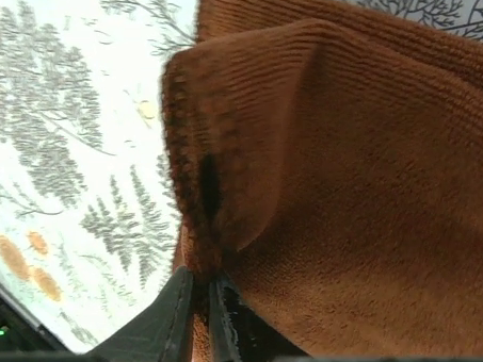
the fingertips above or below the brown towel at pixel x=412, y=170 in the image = Below.
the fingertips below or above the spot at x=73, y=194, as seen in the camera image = Below.
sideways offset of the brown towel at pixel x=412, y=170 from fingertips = 5 centimetres to the right.
